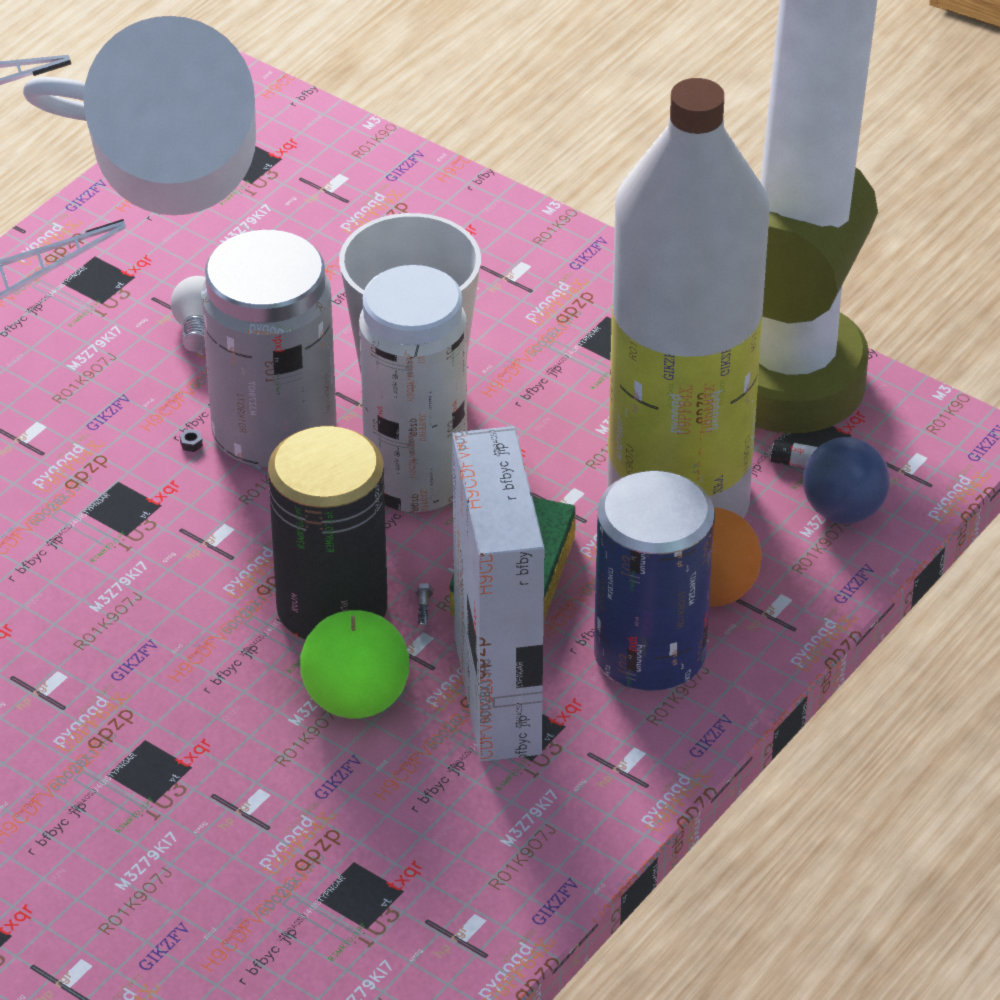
Give the depth of the ball located at column 846, row 480 relative to the camera. Reply in plain English. Answer: Roughly 2.18 metres from the viewpoint.
Give the depth of the box located at column 498, row 592 relative to the camera. Reply in plain English. Answer: Roughly 1.98 metres from the viewpoint.
Give the depth of the jar located at column 267, row 342 relative to the camera. Reply in plain English. Answer: Roughly 2.17 metres from the viewpoint.
Give the depth of the spot at column 623, row 425 relative to the camera. Reply in plain English. Answer: Roughly 2.16 metres from the viewpoint.
